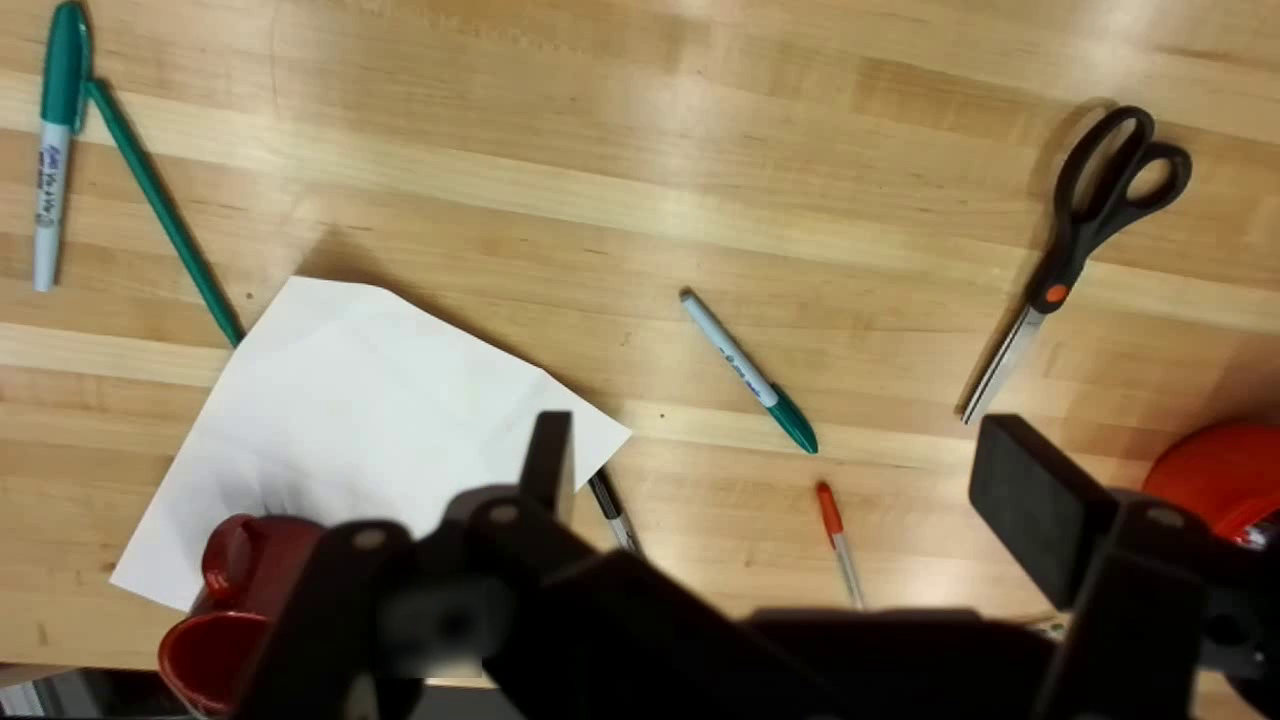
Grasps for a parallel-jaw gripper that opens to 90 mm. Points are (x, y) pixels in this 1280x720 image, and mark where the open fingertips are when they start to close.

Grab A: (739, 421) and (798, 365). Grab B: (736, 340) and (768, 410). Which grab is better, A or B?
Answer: A

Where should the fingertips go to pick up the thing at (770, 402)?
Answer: [[731, 390], [774, 360]]

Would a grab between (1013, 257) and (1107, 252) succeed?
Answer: Yes

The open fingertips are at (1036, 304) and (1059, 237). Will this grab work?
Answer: No

